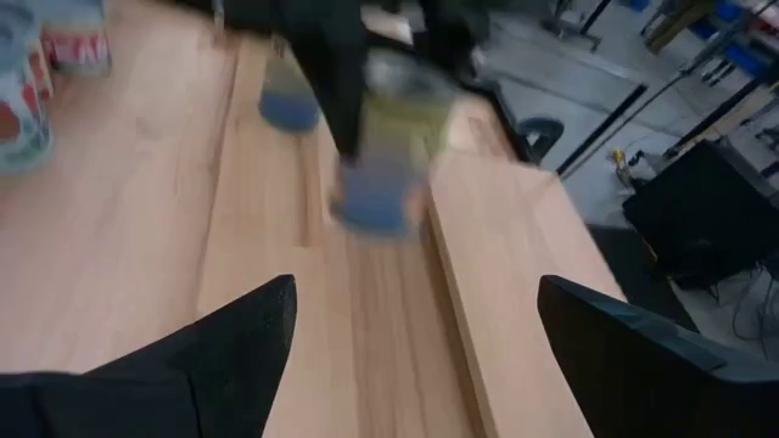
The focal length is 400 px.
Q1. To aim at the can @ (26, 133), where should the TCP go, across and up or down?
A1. That's 26 cm to the left and 2 cm up.

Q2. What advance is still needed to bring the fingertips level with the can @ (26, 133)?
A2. That'd be 18 cm.

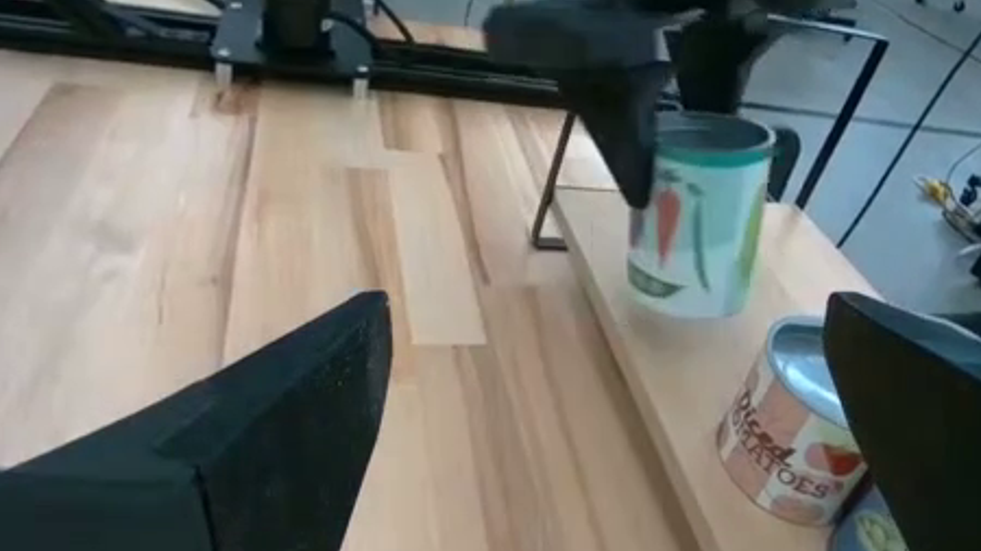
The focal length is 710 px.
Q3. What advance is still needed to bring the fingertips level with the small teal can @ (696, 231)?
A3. That'd be 20 cm.

